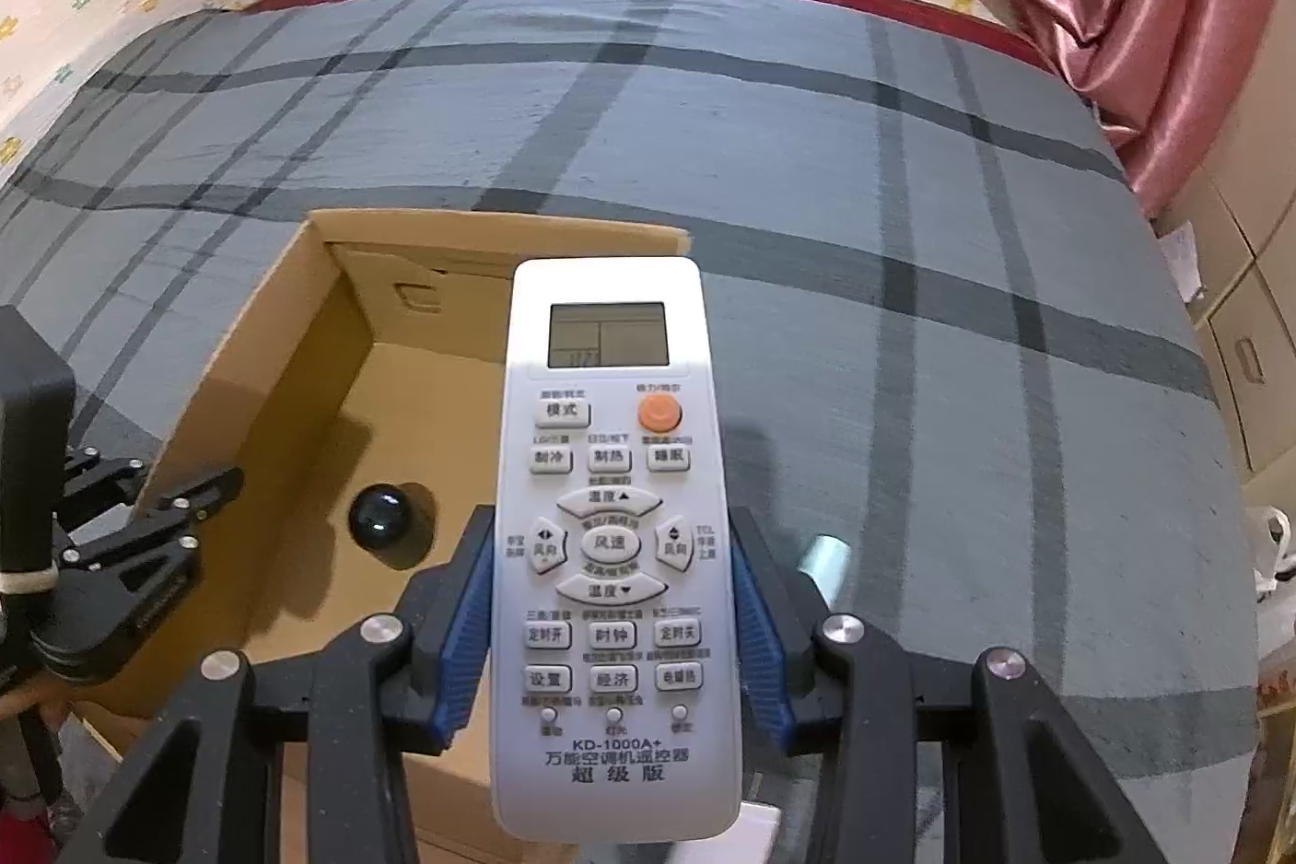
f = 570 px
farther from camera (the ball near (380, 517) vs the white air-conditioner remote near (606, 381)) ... the ball
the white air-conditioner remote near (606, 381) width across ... 4.5cm
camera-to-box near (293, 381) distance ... 28.2cm
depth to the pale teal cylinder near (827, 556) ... 25.8cm
